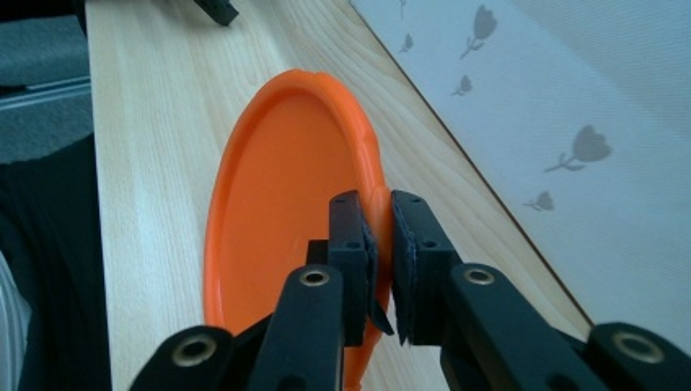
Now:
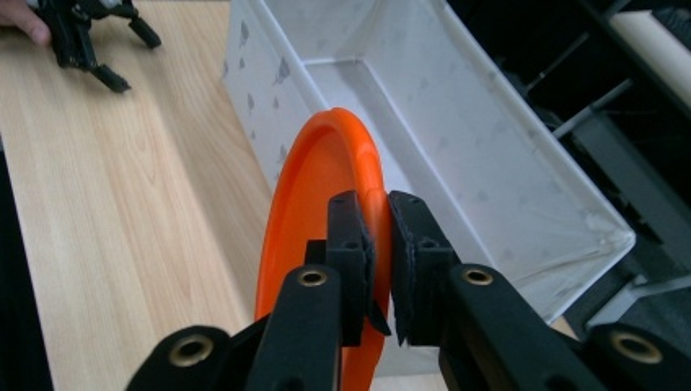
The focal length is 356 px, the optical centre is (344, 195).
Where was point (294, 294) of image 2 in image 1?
on the gripper
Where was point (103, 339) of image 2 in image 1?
hidden
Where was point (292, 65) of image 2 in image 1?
out of view
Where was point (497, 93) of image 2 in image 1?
out of view
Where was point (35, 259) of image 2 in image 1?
[110, 228]
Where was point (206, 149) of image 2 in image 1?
[338, 78]
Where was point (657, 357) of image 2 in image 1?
on the gripper
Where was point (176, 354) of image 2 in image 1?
on the gripper
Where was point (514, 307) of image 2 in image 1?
on the gripper
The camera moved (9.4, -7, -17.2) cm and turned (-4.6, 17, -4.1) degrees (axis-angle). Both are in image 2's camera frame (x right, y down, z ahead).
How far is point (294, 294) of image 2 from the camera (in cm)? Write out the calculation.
In image 1: it moves with the camera, so can't triangulate
Depth ~ 6.6 cm
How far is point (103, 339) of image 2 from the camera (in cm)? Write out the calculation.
In image 1: hidden, so can't triangulate
Depth ~ 33.1 cm
